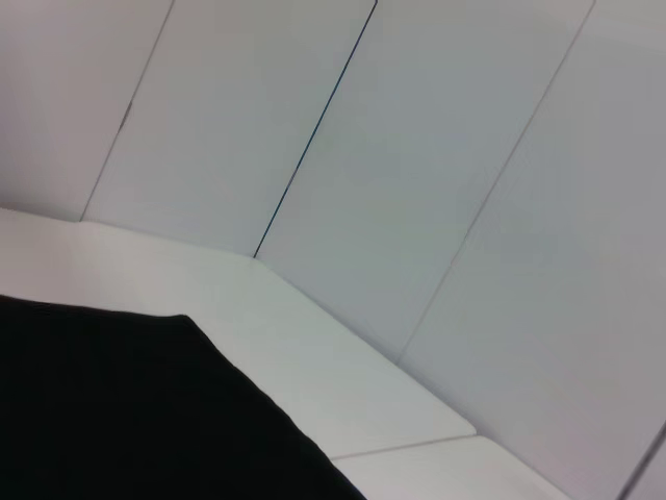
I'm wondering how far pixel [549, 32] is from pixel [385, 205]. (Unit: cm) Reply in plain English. 37.4cm or so.
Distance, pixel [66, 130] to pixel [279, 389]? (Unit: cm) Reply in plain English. Roughly 46.9cm.
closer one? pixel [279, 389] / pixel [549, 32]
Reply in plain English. Looks like pixel [279, 389].
